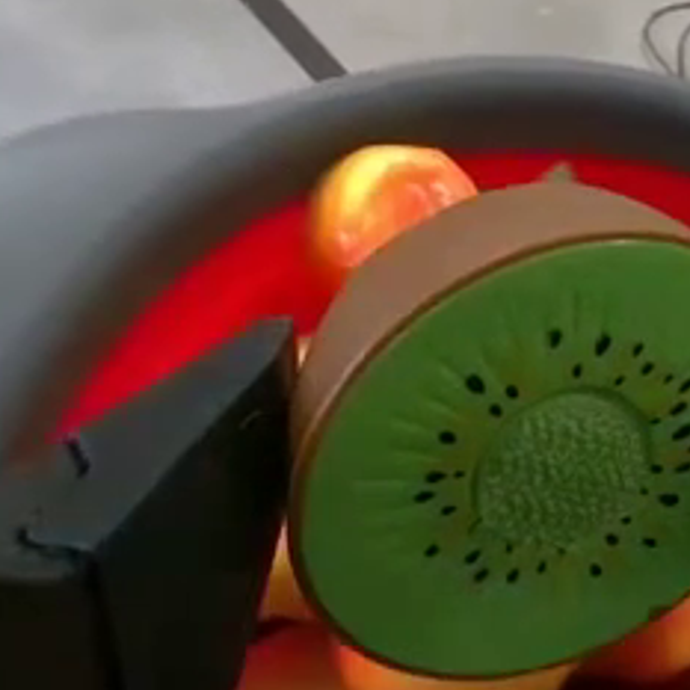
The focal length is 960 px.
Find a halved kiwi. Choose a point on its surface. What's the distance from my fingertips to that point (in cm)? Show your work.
Where the fingertips would meet: pixel (530, 383), depth: about 11.0 cm
Halved kiwi: pixel (543, 404), depth: about 8.3 cm
Forward = object depth - fingertip depth = 8.3 - 11.0 = -2.7 cm
Right of the fingertips: about -0.1 cm
Down from the fingertips: about -0.3 cm
Straight-line distance = sqrt(forward^2 + right^2 + down^2) = sqrt((-2.7)^2 + (-0.1)^2 + (-0.3)^2) = 2.7 cm
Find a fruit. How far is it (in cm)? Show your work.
Pixel: (392, 182)
Opposite edges: (313, 238), (442, 154)
Apparent size = sqrt((442 - 313)^2 + (238 - 154)^2) = 154 px
Actual size: about 2.4 cm
Depth = focal length * actual size / apparent size = 960 * 2.4 / 154 = 15.0 cm
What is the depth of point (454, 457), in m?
0.083
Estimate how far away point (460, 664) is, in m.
0.092
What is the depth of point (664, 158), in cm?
18.0
